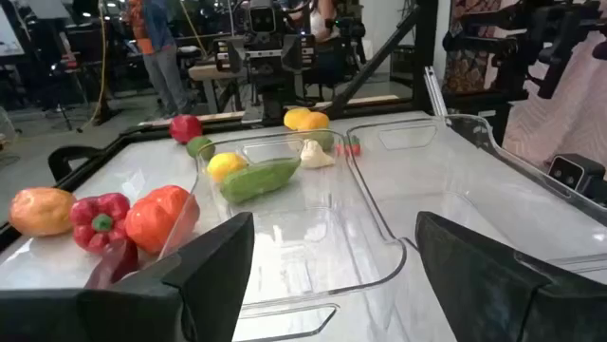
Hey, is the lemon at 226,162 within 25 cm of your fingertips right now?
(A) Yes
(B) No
(B) No
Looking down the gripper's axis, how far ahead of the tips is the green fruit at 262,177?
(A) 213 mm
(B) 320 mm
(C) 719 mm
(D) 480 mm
(B) 320 mm
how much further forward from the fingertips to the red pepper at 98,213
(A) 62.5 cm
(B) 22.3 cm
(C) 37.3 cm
(B) 22.3 cm
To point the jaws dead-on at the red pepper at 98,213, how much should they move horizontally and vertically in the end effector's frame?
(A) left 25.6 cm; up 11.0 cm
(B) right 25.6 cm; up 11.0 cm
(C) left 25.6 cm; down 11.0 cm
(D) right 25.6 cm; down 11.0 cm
(C) left 25.6 cm; down 11.0 cm
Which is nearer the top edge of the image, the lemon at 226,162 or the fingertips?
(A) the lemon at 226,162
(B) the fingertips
(A) the lemon at 226,162
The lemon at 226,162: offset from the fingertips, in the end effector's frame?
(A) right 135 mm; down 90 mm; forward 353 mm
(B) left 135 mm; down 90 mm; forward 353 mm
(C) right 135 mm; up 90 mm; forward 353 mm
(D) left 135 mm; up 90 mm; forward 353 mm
(B) left 135 mm; down 90 mm; forward 353 mm
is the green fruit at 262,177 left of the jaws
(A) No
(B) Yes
(B) Yes
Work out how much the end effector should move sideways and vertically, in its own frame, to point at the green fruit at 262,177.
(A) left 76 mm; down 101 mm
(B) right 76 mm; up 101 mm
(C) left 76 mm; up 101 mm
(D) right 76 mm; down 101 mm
(A) left 76 mm; down 101 mm
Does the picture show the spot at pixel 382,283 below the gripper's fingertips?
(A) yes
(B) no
(A) yes
